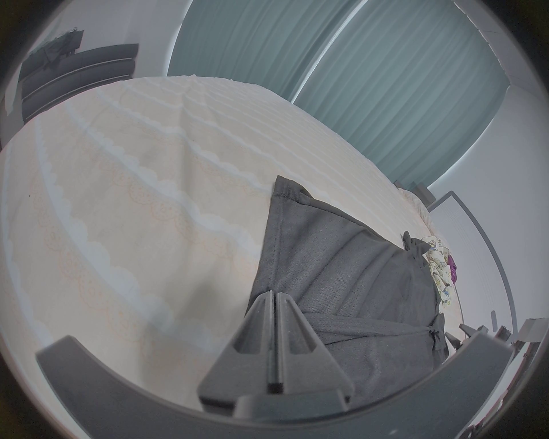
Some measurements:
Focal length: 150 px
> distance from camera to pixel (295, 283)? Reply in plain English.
Somewhere near 4.5 inches.
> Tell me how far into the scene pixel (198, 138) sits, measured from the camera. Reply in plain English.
Looks like 6.9 inches.
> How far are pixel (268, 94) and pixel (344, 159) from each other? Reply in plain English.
That's roughly 25.3 inches.
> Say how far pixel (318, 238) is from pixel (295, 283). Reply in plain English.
approx 2.5 inches
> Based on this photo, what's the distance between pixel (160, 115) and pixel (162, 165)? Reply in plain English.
It comes to 5.6 inches.
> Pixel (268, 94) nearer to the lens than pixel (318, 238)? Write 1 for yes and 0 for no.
0
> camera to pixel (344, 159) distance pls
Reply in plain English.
It's roughly 19.7 inches from the lens.
